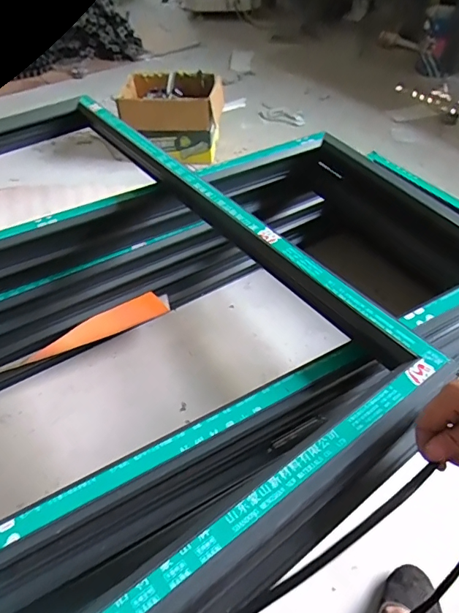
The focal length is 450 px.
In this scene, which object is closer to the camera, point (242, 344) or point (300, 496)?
point (300, 496)

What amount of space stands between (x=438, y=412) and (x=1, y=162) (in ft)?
6.194

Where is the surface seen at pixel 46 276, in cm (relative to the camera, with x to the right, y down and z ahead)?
(-35.4, -5.9, 87.7)

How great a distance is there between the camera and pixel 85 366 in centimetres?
106.7

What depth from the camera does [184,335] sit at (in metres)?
1.145

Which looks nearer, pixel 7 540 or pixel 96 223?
pixel 7 540

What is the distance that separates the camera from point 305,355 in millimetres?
1060

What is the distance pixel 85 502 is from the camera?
17.99 inches

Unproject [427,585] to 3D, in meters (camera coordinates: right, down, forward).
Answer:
(0.309, 0.434, 0.707)

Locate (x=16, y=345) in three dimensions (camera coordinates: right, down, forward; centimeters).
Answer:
(-43.7, 8.0, 93.0)

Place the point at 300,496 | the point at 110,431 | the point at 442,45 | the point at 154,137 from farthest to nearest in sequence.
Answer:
1. the point at 442,45
2. the point at 154,137
3. the point at 110,431
4. the point at 300,496

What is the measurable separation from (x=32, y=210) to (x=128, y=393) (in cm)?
80.4

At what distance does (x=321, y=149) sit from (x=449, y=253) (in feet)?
1.181

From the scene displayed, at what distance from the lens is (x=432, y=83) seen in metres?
2.125

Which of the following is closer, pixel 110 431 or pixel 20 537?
pixel 20 537

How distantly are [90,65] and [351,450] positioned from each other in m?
2.634

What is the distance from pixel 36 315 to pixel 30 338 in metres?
0.055

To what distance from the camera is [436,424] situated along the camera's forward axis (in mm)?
408

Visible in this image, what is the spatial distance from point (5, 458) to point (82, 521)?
0.544 meters

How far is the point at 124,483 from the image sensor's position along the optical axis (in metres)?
0.470

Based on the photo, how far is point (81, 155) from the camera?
1.758 metres

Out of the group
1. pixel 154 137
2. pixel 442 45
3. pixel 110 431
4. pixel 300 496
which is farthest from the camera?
pixel 442 45

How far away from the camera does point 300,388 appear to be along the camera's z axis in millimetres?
550
